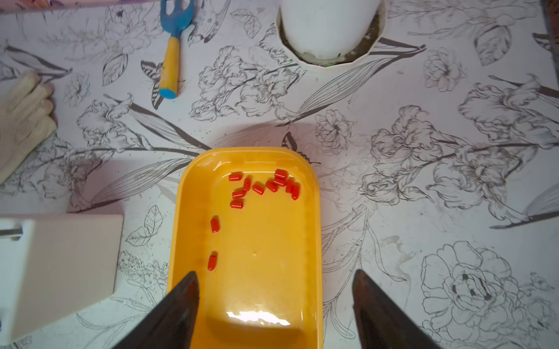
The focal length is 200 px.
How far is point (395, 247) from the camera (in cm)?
25.4
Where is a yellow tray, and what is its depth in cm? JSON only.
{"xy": [261, 292], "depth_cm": 26.1}
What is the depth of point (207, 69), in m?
0.33
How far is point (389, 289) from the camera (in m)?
0.25
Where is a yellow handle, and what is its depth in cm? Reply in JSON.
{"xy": [169, 73], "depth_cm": 31.3}
